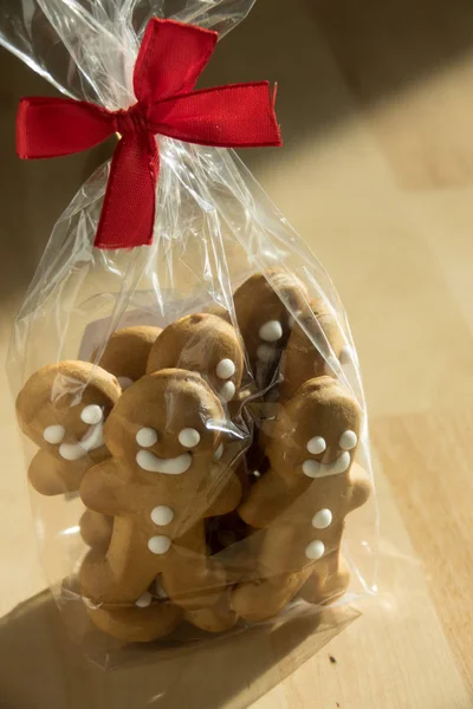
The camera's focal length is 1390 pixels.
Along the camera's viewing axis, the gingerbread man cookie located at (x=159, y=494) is 39 centimeters out.
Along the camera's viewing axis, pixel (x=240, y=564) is 41 centimeters out.
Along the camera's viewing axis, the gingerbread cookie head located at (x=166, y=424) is 38 centimeters out.
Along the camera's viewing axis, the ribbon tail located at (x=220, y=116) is 41 centimeters out.
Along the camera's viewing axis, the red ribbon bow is 41 centimeters out.
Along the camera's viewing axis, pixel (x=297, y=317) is 42 centimeters out.
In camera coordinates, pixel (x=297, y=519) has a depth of 40 centimeters.
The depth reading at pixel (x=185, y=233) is 45 centimeters.
